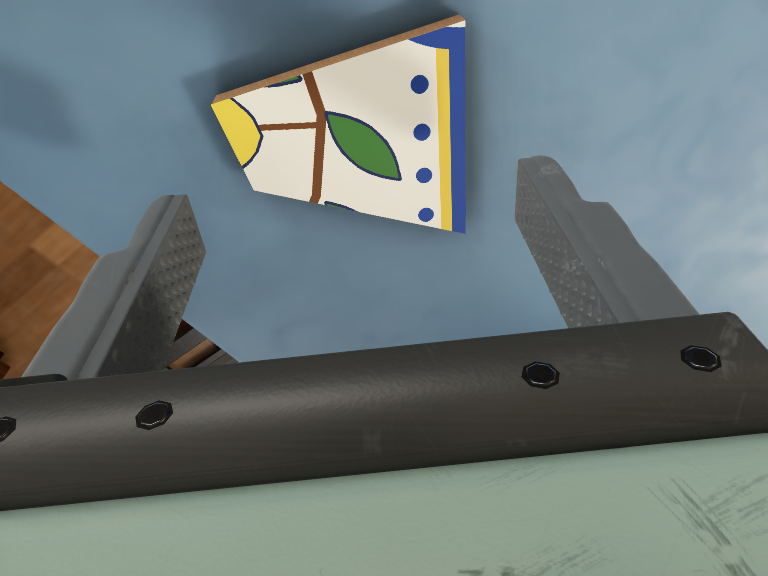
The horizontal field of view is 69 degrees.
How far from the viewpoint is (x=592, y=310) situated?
0.362 feet

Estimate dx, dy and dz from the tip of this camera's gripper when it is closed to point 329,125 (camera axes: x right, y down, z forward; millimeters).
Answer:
(-9, -27, 12)

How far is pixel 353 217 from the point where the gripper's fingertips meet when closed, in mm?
43

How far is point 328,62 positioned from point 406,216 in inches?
2.23

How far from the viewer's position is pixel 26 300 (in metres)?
1.206

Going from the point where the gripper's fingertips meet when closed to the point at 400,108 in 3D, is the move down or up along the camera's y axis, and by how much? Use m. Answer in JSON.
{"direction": "up", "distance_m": 0.032}

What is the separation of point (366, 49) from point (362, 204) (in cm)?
5.0

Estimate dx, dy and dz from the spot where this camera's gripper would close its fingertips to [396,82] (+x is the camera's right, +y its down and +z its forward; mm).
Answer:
(12, -38, 6)

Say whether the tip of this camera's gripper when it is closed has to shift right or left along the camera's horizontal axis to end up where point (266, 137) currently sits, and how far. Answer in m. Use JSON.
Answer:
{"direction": "left", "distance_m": 0.029}

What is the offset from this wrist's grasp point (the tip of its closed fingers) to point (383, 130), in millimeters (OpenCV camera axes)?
(8, -26, 14)

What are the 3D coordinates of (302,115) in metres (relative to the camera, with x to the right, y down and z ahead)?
(-0.025, -0.053, 0.172)

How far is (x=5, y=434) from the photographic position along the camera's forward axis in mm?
72

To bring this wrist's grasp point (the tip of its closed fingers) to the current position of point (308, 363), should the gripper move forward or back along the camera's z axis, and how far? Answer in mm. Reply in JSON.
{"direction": "back", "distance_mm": 84}

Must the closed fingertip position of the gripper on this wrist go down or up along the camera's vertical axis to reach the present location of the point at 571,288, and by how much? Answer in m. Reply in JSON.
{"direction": "down", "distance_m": 0.024}

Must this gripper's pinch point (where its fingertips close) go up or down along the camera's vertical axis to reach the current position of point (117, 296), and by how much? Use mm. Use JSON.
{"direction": "down", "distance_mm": 25}

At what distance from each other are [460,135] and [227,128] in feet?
0.241

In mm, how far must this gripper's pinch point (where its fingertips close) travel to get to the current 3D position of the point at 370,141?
29

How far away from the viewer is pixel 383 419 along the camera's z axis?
69 millimetres

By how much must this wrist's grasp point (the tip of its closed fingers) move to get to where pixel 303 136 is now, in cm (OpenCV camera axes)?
(-1.7, -2.4, 1.4)

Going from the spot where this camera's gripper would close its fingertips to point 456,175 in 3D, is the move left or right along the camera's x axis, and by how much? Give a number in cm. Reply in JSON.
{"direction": "right", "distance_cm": 3.2}
